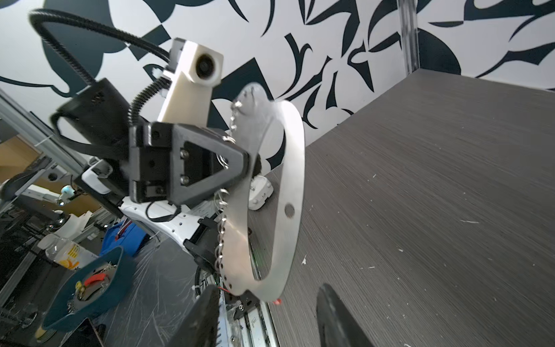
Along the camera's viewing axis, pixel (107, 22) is 47.8 centimetres out.
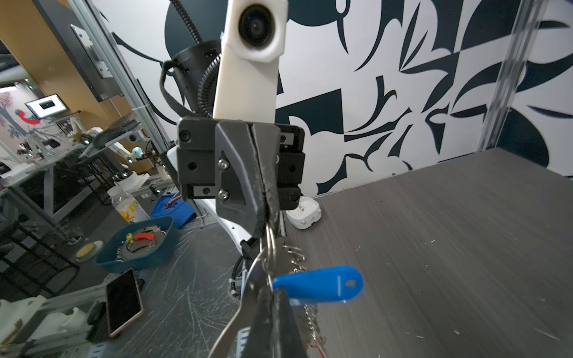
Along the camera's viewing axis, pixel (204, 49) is 19.1 centimetres out.
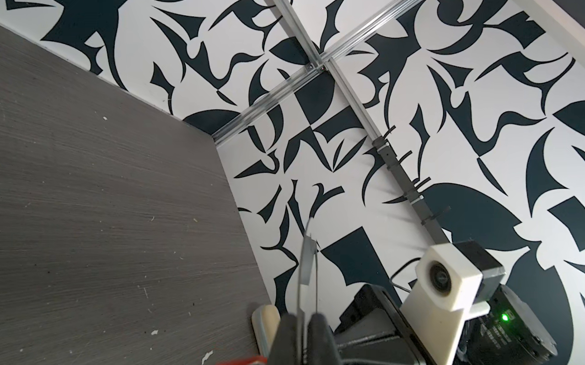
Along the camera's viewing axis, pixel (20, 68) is 49.4 centimetres out.
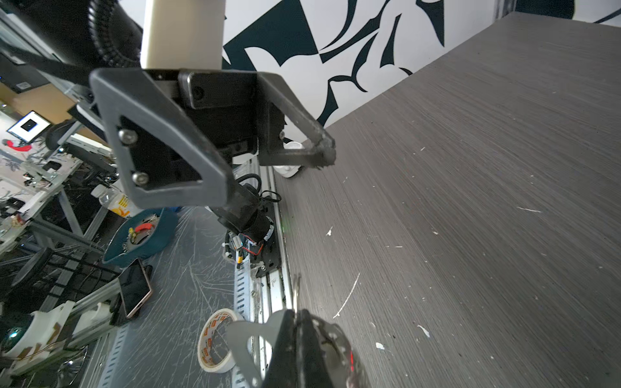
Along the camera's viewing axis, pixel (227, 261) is 51.7 centimetres out.
